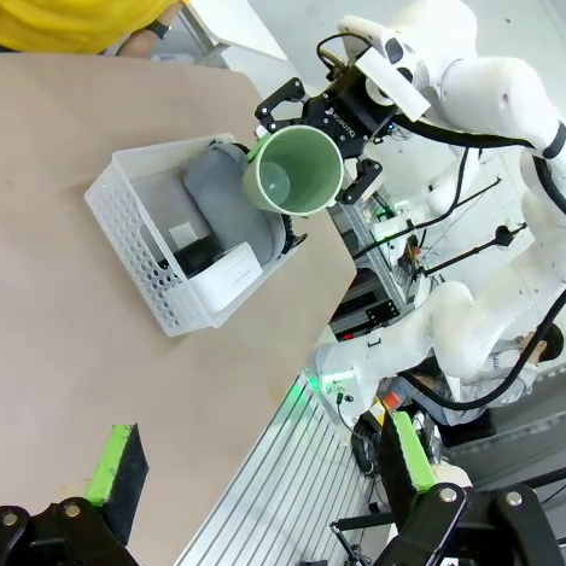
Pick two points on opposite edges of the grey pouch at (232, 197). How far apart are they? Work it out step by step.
True size ≈ 17.9 cm
Opposite edges: (205, 154), (271, 261)
Size in the image = √((271 - 205)² + (261 - 154)²) = 126 px
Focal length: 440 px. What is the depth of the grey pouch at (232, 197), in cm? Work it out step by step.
Depth = focal length × true size / size in the image = 440 × 17.9 / 126 = 62.5 cm
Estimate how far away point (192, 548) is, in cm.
56.3
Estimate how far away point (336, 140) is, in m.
0.437
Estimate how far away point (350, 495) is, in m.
0.955
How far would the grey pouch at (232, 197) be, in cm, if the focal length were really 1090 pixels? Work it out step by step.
Depth = focal length × true size / size in the image = 1090 × 17.9 / 126 = 154.8 cm
